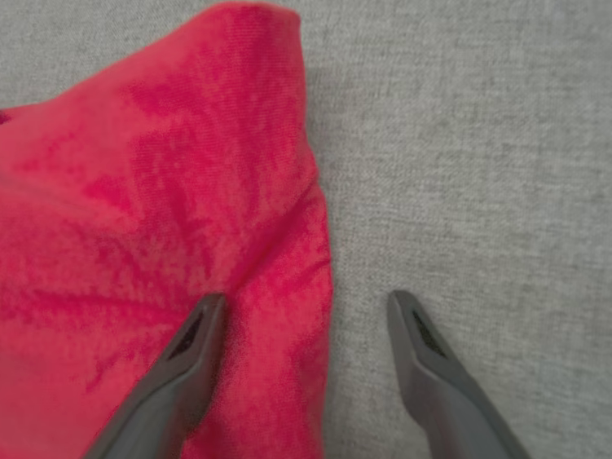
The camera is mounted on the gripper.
Prompt: How far is point 182,276 from point 486,413?
A: 3.5 centimetres
B: 7.5 centimetres
Response: B

Prompt: checking depth order, point 182,276 or point 486,413 nearer the camera?
A: point 182,276
B: point 486,413
Response: B

Prompt: Which lies at the greater depth: point 324,7 or point 259,277?
A: point 324,7
B: point 259,277
Response: A

